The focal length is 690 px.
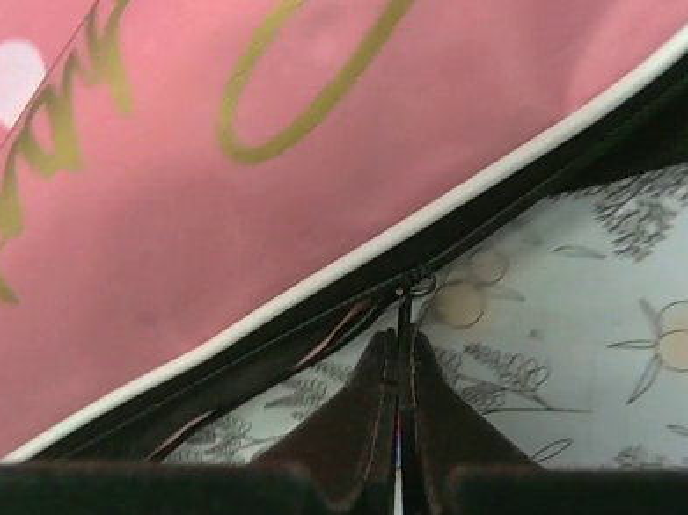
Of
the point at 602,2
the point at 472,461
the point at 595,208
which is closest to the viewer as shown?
the point at 472,461

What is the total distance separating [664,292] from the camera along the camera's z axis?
5.29 inches

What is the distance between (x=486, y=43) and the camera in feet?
0.34

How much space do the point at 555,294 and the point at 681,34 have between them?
6.1cm

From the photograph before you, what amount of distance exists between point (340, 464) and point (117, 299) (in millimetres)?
76

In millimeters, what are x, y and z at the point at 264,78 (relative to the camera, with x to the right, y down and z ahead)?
(-13, -29, 113)

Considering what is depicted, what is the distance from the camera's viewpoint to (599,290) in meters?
0.14

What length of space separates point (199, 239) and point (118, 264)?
1.7 centimetres

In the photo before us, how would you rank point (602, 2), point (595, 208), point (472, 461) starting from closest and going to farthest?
point (472, 461) → point (602, 2) → point (595, 208)

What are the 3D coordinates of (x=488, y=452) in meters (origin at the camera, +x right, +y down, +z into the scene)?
(0.017, 0.024, 0.082)

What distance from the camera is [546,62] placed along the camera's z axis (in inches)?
4.09

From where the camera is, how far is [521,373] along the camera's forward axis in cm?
14.9

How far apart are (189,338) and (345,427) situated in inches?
2.35

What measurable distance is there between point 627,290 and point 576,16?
6.1 cm

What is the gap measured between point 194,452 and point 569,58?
0.14 metres

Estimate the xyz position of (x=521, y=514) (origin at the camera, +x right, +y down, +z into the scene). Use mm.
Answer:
(8, 12, 32)

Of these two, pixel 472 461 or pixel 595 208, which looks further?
pixel 595 208

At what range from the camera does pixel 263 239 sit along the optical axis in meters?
0.13

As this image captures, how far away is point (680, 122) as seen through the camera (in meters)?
0.12

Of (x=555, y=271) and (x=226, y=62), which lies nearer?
(x=226, y=62)

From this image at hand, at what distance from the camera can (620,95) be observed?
0.10 metres

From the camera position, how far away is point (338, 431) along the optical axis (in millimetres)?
92

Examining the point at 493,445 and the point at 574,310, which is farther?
the point at 574,310
